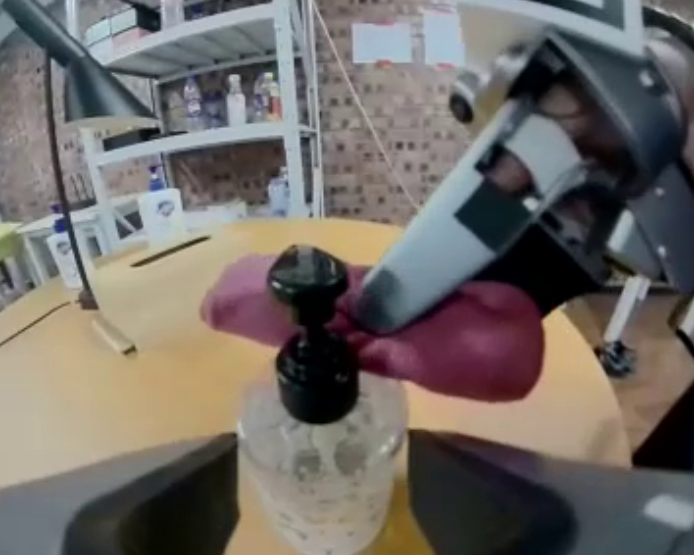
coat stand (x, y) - Not in this picture
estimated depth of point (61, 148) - 1400 millimetres
